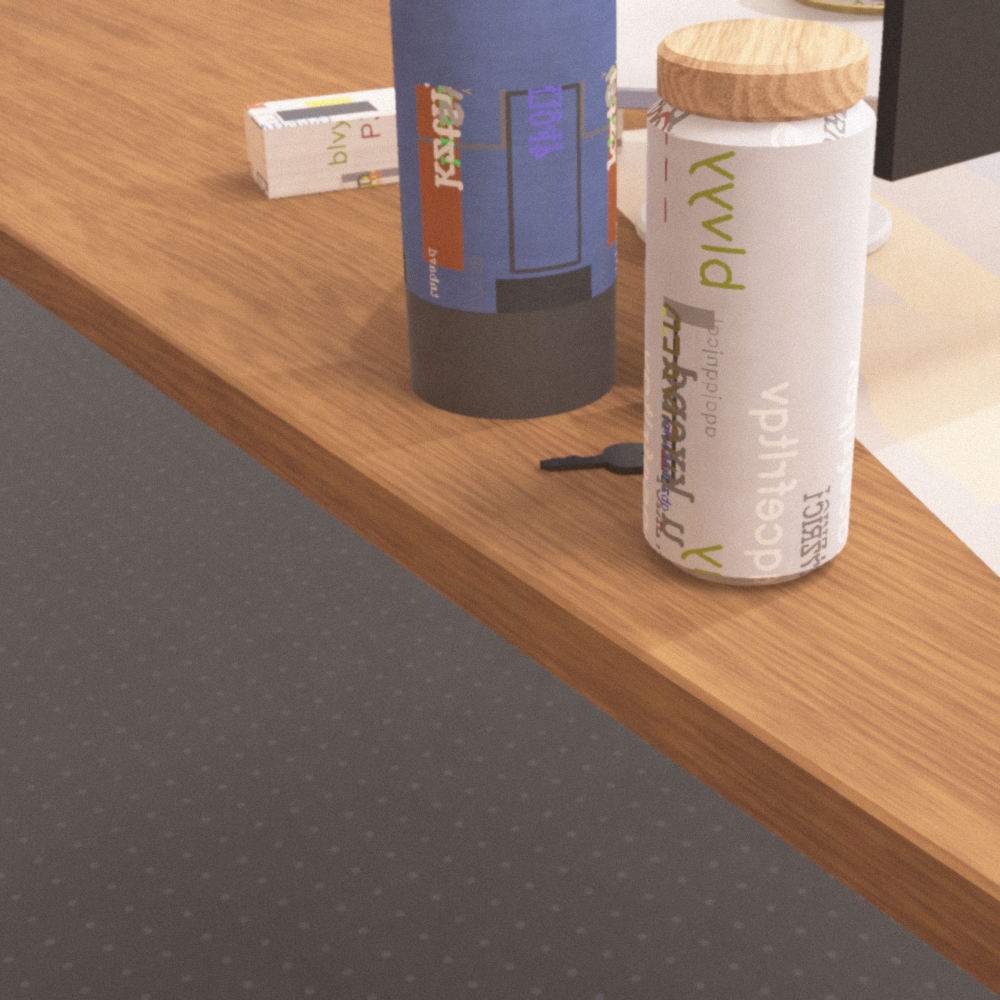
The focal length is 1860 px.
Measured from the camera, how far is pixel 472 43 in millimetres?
592

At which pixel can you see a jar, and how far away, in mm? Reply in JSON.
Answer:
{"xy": [754, 295], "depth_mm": 495}

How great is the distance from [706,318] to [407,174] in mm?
168

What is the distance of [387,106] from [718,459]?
0.427 m

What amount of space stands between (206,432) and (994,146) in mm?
1590

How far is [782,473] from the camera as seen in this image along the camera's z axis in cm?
52.0

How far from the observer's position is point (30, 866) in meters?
1.409

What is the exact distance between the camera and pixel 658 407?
529 millimetres

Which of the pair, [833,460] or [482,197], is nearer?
[833,460]

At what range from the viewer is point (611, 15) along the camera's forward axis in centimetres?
61.1

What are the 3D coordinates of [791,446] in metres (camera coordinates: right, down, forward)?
(0.081, -0.015, 0.517)

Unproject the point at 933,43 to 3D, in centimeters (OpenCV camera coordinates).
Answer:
(13.0, -13.7, 55.5)

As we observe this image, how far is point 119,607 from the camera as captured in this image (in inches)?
69.09

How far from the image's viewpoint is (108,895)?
137.6 centimetres

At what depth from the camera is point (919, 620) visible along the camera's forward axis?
523mm

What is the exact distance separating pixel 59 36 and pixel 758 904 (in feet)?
2.534

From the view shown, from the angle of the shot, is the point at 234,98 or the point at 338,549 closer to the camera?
the point at 234,98

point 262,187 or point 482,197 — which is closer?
point 482,197
